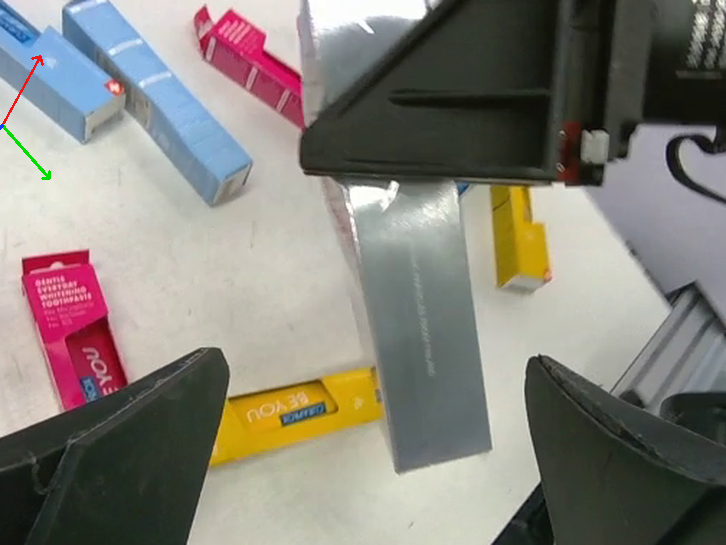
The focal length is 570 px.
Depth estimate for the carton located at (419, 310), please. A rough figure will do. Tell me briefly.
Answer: I'd say 8 inches.
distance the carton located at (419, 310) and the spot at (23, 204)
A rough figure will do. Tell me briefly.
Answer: Somewhere around 12 inches.
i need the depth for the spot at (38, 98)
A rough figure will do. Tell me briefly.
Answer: The spot at (38, 98) sits about 15 inches away.
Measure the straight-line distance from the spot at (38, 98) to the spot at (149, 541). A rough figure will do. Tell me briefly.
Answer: About 15 inches, straight-line.
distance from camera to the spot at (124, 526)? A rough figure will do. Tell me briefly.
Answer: Roughly 4 inches.
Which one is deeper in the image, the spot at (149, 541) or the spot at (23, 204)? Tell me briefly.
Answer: The spot at (23, 204) sits farther back.
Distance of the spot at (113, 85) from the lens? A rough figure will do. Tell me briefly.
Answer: Depth: 16 inches.
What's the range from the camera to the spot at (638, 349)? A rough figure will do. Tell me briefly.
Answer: Looks like 23 inches.
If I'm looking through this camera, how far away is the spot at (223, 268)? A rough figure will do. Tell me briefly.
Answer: About 16 inches.
